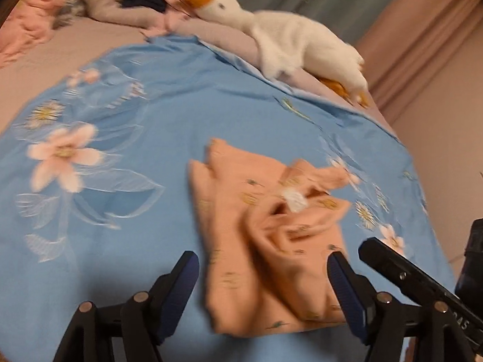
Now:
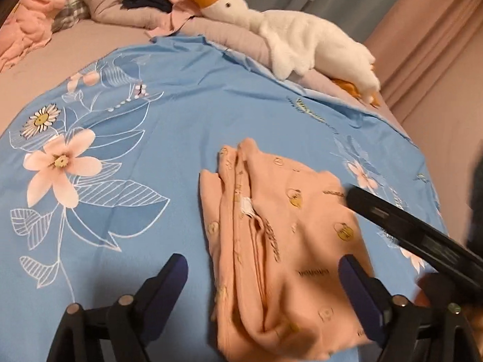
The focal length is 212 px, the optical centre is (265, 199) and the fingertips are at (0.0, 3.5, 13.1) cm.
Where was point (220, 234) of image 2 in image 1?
[207, 214]
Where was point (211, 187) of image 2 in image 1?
[199, 175]
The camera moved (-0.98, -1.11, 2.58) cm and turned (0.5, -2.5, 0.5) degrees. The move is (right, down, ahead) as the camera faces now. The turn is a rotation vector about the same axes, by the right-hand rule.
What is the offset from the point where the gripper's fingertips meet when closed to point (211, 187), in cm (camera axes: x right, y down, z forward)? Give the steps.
In image 1: (199, 175)
Lens distortion: small
Without the rotation = (199, 175) rotated by (-0.5, 2.5, -0.5) degrees = (209, 178)
Parallax in y = 178 - 187 = -9 px, too small to triangulate
Depth ≈ 20.3 cm
Right of the camera = (x - centre x) × depth / focal length = (211 - 265) × 20.3 / 212 = -5.2 cm
Down from the camera = (y - centre y) × depth / focal length = (187 - 199) × 20.3 / 212 = -1.1 cm
Offset = (right, down, depth) - fingertips = (-5.2, -1.1, 20.3) - (0.0, 3.5, 13.1) = (-5.2, -4.6, 7.2) cm
Between the fingers? no
